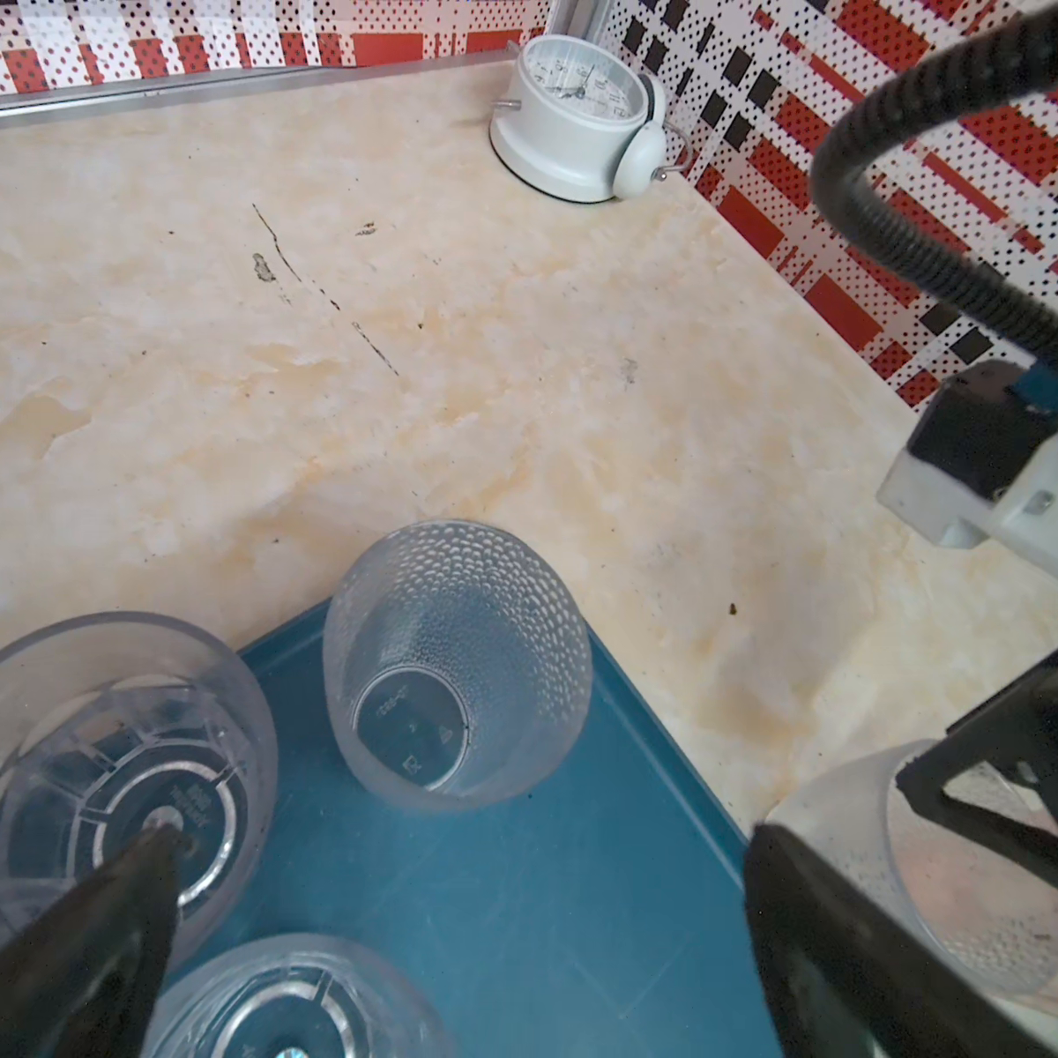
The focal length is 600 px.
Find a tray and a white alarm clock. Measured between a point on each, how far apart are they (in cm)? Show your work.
Tray: pixel (552, 909), depth ≈ 23.6 cm
White alarm clock: pixel (582, 115), depth ≈ 41.7 cm
Gap in the image plane ≈ 41.4 cm
Depth gap = 41.7 - 23.6 = 18.1 cm
Straight-line distance = √(gap in the image plane² + depth gap²) = √(41.4² + 18.1²) = 45.2 cm
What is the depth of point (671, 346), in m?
0.415
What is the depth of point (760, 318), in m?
0.455
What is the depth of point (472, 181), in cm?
44.0
